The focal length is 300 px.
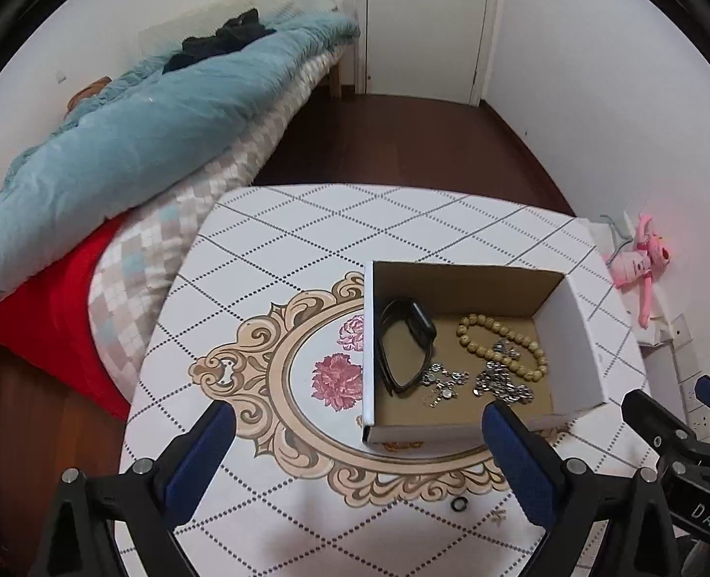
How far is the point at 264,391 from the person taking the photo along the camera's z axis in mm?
229

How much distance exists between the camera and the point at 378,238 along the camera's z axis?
13.05 inches

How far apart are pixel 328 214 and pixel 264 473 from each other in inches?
11.25

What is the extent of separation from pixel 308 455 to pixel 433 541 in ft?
0.386

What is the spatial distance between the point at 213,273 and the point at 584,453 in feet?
1.374

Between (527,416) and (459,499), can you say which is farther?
(527,416)

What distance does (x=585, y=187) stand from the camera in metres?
0.881

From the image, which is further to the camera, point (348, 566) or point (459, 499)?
point (459, 499)

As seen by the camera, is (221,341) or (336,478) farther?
(221,341)

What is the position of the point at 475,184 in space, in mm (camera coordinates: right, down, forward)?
(520, -463, 1185)

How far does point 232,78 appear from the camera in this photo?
1.349 ft

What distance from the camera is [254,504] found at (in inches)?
6.79

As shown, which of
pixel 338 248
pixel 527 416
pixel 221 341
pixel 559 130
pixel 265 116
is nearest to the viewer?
pixel 527 416

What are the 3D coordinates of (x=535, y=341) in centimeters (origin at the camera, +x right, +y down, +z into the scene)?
(17.5, 4.8, 25.1)

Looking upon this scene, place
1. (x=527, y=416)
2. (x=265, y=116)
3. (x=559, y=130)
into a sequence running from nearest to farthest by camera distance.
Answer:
1. (x=527, y=416)
2. (x=265, y=116)
3. (x=559, y=130)

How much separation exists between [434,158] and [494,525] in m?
1.410

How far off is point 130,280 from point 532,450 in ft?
1.252

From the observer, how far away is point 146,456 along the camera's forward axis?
0.601 ft

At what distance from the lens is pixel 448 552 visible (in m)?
0.149

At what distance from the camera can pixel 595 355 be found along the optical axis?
16.9cm

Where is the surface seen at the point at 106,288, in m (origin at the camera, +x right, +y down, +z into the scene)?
(-0.283, -0.008, 0.257)

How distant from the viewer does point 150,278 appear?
0.300m

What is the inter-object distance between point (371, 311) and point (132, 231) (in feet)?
1.069
